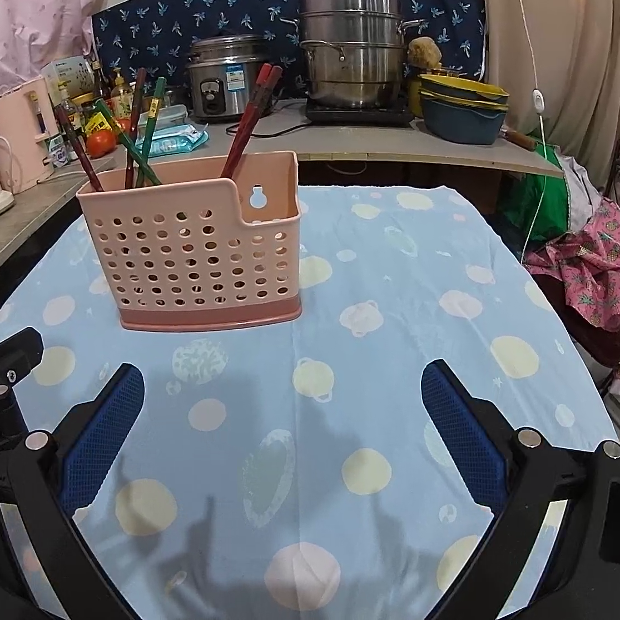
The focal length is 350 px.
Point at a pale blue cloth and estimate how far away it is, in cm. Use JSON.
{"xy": [391, 254], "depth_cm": 40.6}
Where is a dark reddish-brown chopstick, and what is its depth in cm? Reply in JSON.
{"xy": [267, 79], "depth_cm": 26.2}
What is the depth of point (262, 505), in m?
0.191
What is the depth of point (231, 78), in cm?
84.3
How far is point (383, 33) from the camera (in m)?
0.677
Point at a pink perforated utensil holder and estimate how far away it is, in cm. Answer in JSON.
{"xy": [196, 252], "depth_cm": 27.6}
